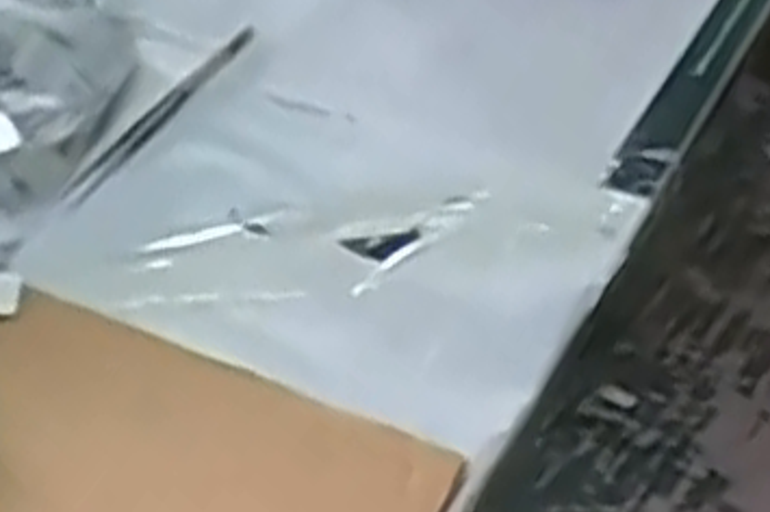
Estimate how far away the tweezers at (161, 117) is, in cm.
67.1
